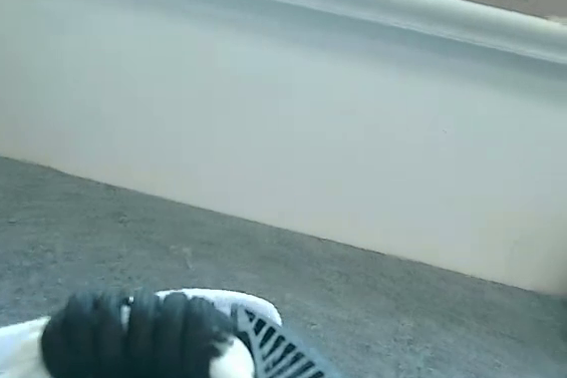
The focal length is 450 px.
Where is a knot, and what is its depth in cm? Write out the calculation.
Location: (136, 336)
Edge pixels: (42, 335), (227, 340)
Span in pixels = sqrt((227 - 42)**2 + (340 - 335)**2) = 185 px
True span ~ 4.0 cm
Distance from the camera = focal length * true span / span in pixels = 450 * 4.0 / 185 = 9.7 cm
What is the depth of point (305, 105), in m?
0.474
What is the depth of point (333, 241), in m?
0.537
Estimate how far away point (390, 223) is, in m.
0.524
